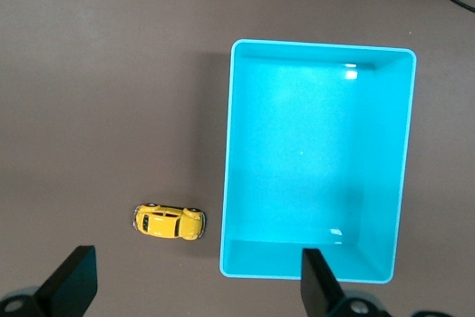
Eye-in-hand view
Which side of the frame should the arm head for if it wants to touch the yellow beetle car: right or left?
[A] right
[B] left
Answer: B
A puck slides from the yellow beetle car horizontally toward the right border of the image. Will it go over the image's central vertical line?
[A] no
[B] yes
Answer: B
